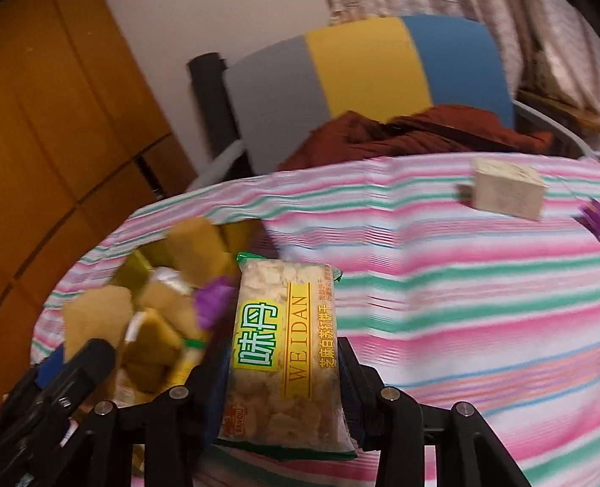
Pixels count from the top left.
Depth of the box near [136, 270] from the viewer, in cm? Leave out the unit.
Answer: 38.1
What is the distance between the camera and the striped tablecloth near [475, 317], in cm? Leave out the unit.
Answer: 16.6
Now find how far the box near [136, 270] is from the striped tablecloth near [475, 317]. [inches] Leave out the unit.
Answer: 18.5
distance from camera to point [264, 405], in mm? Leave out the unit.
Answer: 83
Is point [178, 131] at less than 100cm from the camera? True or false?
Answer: false
